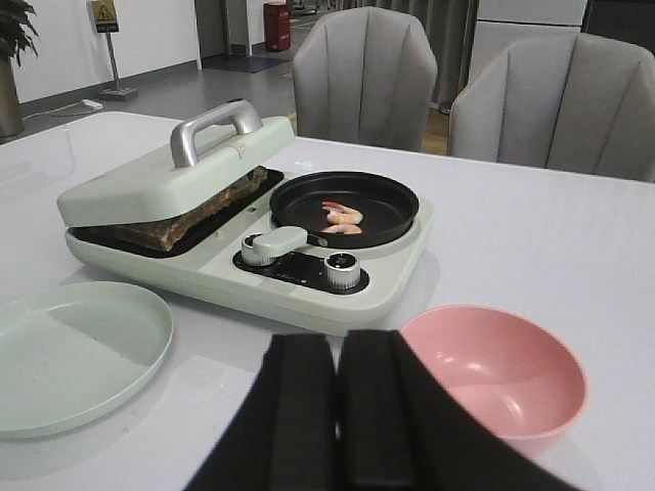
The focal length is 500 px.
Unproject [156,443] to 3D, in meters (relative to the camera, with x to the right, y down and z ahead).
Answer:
(-0.122, 0.152, 0.367)

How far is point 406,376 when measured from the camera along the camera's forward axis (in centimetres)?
9.1

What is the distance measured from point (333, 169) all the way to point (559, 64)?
0.726m

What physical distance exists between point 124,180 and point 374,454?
47.5cm

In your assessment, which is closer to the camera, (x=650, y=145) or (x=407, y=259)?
(x=407, y=259)

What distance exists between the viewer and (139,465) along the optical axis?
1.154 ft

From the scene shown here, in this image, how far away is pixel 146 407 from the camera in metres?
0.396

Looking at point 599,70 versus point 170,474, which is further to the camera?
point 599,70

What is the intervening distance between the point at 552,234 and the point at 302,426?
0.648 meters

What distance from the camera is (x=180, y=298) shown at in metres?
0.521

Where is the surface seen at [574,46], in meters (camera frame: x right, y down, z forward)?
(0.595, -0.446, 1.212)

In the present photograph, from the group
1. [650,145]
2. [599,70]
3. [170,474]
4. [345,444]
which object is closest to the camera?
[345,444]

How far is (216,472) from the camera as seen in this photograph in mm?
70

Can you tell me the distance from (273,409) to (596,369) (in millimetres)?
438

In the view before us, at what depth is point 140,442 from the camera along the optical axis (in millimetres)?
368

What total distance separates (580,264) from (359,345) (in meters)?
0.566

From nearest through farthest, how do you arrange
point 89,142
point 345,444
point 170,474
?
point 345,444, point 170,474, point 89,142

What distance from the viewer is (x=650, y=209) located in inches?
28.55

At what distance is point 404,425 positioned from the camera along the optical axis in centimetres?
8.3

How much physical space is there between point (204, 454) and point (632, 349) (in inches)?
15.09

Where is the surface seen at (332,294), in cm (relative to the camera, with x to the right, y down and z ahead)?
(0.6, 5.2, 43.2)

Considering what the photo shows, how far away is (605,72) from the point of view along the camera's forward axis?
3.815 feet

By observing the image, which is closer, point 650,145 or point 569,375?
point 569,375
